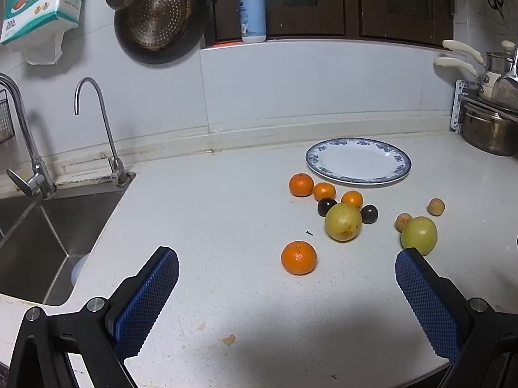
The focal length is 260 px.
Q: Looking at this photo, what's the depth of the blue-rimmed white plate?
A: approximately 519 mm
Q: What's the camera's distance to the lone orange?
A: approximately 274 mm
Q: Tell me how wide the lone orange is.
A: approximately 40 mm
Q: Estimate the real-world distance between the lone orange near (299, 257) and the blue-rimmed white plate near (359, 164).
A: approximately 300 mm
